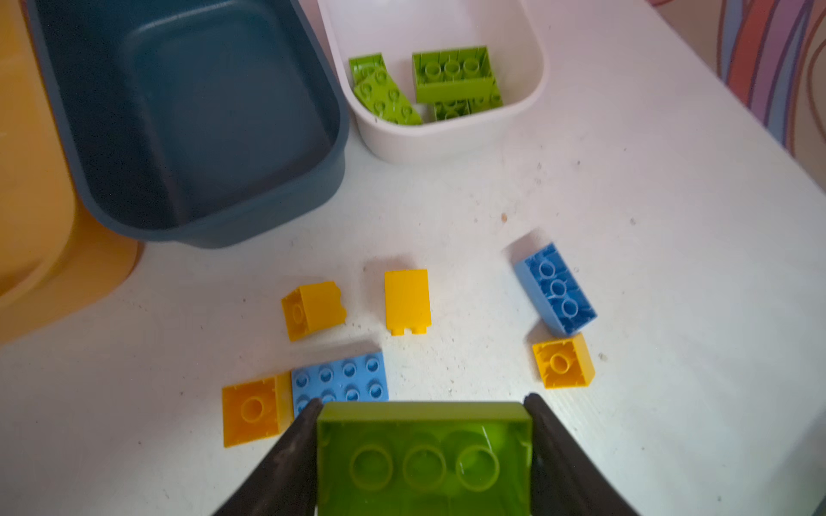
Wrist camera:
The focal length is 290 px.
After turning this image a quarter turn counterclockwise, is the studded blue brick seen at (546, 278) below or above the lime green lego seen at (408, 457)? -> Above.
Suppose the lime green lego seen at (408, 457) is moved to where the studded blue brick seen at (546, 278) now sits. Which way does it go in the image, right or left? -> Right.
If fog creeps into the image from the top edge, which of the studded blue brick seen at (546, 278) or the lime green lego seen at (408, 457) is swallowed first? -> The studded blue brick.
